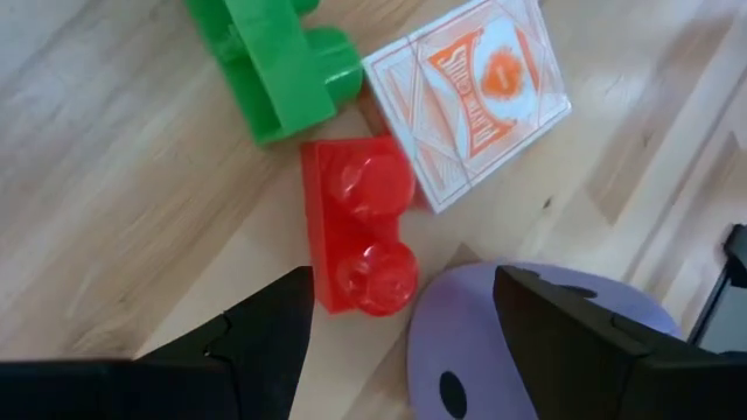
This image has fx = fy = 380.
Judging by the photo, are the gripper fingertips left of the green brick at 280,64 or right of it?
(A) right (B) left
(A)
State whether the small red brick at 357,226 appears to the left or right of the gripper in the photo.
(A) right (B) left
(B)
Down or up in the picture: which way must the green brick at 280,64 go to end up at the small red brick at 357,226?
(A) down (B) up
(A)
